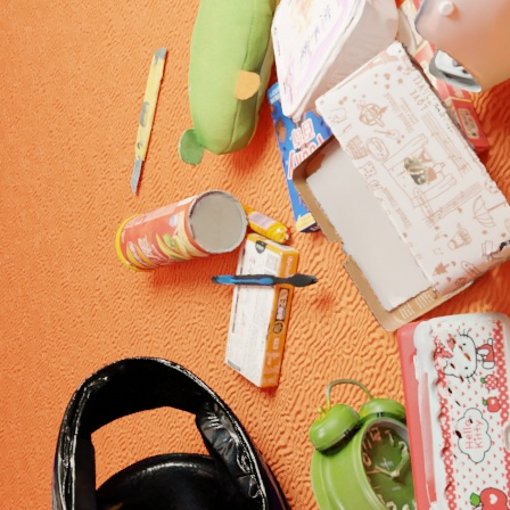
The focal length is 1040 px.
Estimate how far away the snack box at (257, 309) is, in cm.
112.1
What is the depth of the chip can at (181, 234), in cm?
118.8
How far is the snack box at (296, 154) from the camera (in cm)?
103.0
